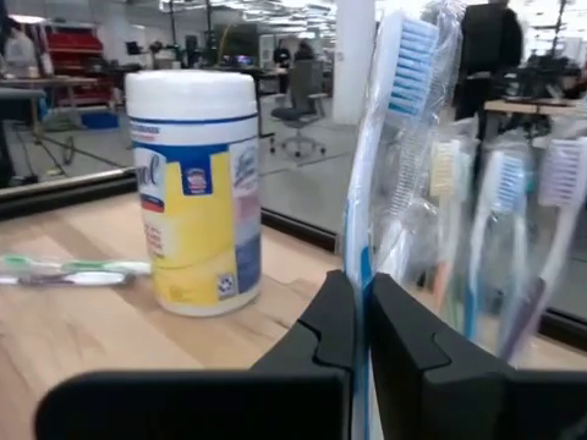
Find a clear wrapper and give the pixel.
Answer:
[385, 147]

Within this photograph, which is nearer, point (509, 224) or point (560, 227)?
point (560, 227)

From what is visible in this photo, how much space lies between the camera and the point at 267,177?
159.29 inches

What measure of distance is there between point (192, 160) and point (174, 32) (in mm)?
5937

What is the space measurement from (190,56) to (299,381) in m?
6.121

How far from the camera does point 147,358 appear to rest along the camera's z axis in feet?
1.070

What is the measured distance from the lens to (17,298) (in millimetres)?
413

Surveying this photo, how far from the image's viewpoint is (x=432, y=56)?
0.113m

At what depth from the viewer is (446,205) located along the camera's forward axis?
0.211 m

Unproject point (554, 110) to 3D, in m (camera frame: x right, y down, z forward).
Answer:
(1.682, -0.705, 2.434)

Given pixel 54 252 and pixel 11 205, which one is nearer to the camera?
pixel 54 252

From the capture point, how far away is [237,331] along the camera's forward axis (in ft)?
1.172

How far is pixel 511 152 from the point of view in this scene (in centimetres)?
20.7

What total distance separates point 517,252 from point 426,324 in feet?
0.517

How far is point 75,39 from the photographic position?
18.331 ft

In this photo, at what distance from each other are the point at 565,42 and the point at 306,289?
4.391 m

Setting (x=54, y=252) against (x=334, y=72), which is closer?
(x=54, y=252)

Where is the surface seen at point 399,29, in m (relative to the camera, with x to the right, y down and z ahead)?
(0.030, -0.053, 0.110)
